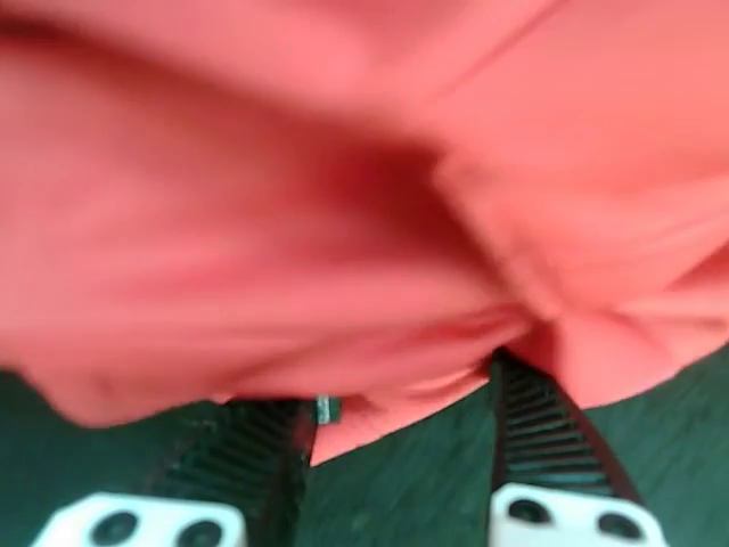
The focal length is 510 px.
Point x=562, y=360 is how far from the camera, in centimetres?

12.0

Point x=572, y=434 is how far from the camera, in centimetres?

9.5

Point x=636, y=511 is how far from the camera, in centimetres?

7.8

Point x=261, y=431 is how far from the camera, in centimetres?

9.7

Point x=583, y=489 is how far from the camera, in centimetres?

8.4

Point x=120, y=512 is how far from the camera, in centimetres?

7.4

